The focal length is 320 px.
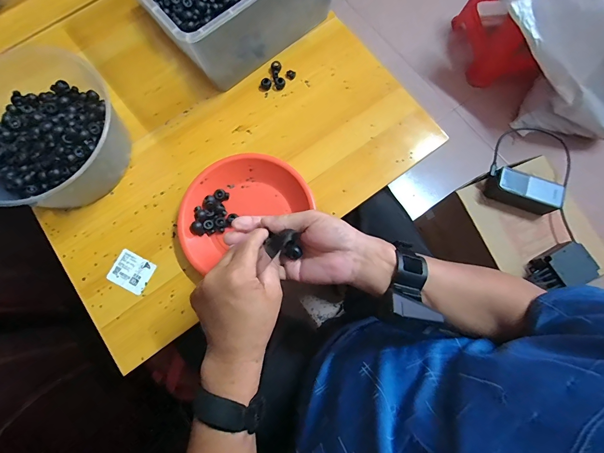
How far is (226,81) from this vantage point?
1.689ft

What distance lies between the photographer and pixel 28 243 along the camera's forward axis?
1.910 feet

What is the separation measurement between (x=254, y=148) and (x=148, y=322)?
1.004 feet

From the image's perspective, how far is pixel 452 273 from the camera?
1.176ft

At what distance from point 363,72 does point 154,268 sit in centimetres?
46.3

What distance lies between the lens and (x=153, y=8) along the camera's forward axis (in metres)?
0.396

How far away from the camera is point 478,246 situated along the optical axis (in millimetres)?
663

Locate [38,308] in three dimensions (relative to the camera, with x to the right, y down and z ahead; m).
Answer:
(-0.455, 0.141, 0.544)

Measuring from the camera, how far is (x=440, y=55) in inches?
43.35

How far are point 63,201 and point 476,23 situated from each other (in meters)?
1.234

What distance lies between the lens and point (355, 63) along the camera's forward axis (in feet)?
1.755

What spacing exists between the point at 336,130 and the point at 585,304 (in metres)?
0.385

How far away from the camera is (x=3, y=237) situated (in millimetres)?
543

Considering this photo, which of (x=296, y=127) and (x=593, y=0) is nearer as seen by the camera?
(x=296, y=127)

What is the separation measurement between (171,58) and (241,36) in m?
0.136

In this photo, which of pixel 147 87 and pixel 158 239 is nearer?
pixel 158 239

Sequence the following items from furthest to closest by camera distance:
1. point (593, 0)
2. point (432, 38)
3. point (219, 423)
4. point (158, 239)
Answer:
point (432, 38) > point (593, 0) > point (158, 239) > point (219, 423)

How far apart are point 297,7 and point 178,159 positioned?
0.306 meters

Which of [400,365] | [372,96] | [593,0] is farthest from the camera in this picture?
[593,0]

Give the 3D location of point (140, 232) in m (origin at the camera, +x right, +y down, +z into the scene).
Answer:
(-0.245, 0.009, 0.478)

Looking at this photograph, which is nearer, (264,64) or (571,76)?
(264,64)

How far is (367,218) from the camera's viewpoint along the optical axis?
498mm

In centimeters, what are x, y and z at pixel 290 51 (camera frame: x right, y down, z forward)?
(-2.0, -29.9, 53.7)
